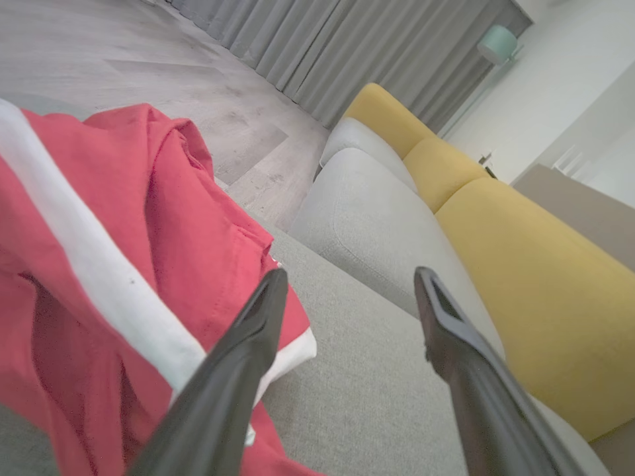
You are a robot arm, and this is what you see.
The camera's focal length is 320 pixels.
(1) how far away is the surface at 594,174 from the camera in this shot
Solution: 1.60 metres
(2) How far off is the surface at 594,174 from the surface at 380,245?
Solution: 1.70 metres
(3) how far apart the surface at 492,104 and the surface at 446,192
Solution: 1.53 metres
(4) So how far away from us is the surface at 631,170 in this picture?
Solution: 1.42 metres
